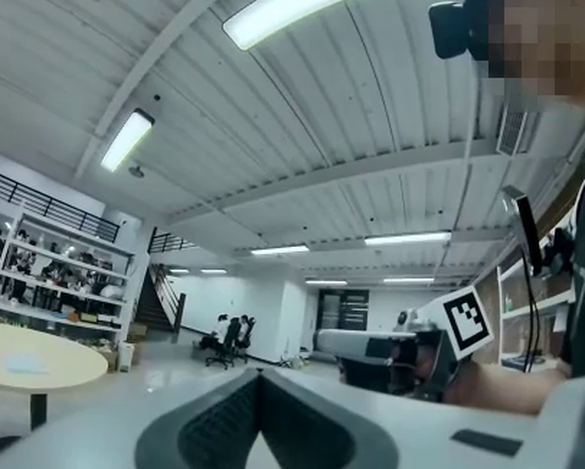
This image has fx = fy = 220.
> Where along the depth axis is the spot at pixel x=288, y=351, counting from the camera? [cm] Use a full sentence.
From where the picture was taken, the spot at pixel x=288, y=351 is about 552 cm away.
> Say the depth of the spot at pixel x=156, y=248. [cm] Use a full sentence.
The distance from the camera to the spot at pixel x=156, y=248 is 702 cm.
> So how far away from us is the spot at pixel x=232, y=303 in this picture? [cm] Use a full sentence.
The range from the camera to the spot at pixel x=232, y=303 is 602 cm.
> Measure the spot at pixel x=127, y=251 to the spot at pixel x=61, y=259, straight line. [cm] Use a full sentence.
The direct distance between the spot at pixel x=127, y=251 and the spot at pixel x=61, y=259 works out to 105 cm.
